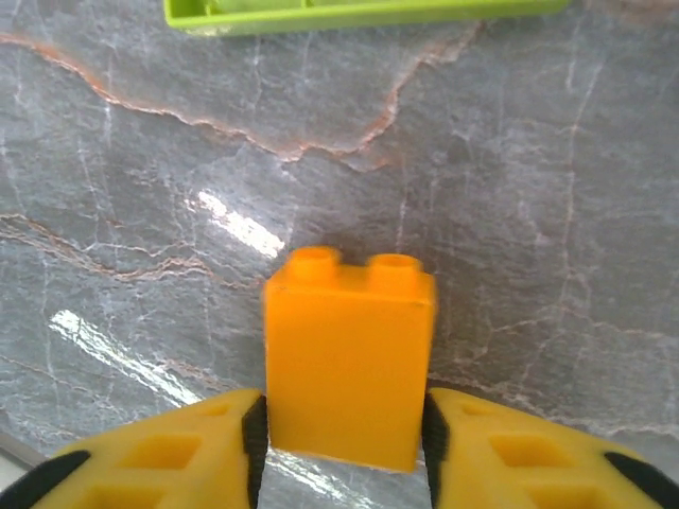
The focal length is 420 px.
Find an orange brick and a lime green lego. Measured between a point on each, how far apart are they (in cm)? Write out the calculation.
Orange brick: at (350, 329), depth ~ 7.8 cm
Lime green lego: at (253, 21), depth ~ 6.8 cm
Difference in the image plane ~ 5.5 cm
Depth difference = 7.8 - 6.8 = 1.0 cm
Distance = sqrt(difference in the image plane**2 + depth difference**2) = sqrt(5.5**2 + 1.0**2) = 5.6 cm
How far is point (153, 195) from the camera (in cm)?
9.4
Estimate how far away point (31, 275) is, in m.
0.107
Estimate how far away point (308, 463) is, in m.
0.107
